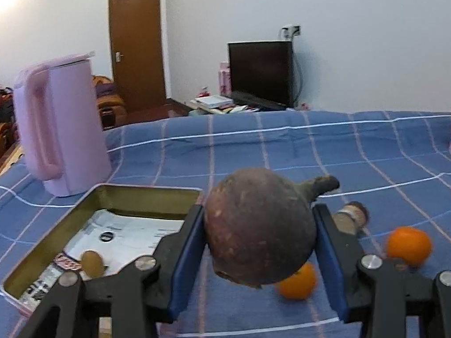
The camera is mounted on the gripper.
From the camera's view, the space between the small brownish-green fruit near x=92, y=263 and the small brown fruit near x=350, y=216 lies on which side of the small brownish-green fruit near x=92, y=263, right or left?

right

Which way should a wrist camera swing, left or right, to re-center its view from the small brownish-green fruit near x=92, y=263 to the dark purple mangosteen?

right

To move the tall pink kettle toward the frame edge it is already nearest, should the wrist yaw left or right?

right

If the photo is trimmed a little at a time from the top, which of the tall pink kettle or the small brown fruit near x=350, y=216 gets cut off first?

the tall pink kettle

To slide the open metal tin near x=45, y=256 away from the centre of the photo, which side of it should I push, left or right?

right

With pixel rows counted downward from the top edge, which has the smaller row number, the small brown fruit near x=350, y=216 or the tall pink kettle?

the tall pink kettle

